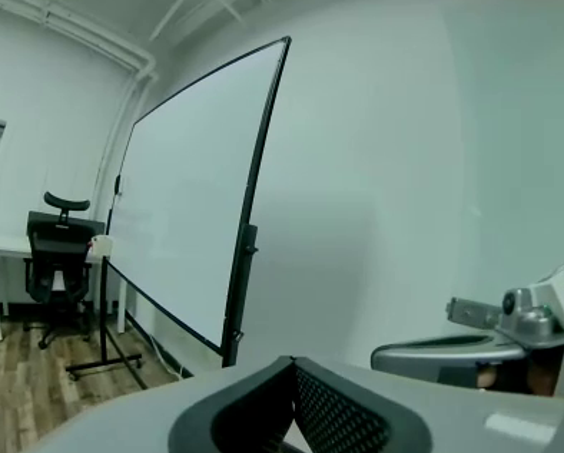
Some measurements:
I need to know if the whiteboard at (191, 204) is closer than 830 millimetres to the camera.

Yes.

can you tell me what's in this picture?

it's a room with pale walls and a wood-look floor, with a big whiteboard on a rolling stand, a black office chair by a desk, and a pale surface with a gray and silver device on it up close.

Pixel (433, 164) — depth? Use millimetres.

From the lens, pixel (433, 164) is about 742 millimetres away.

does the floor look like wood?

yes, it has a brown wood-plank look.

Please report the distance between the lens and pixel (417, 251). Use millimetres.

The estimated depth of pixel (417, 251) from the camera is 717 millimetres.

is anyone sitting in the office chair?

no, the chair is empty.

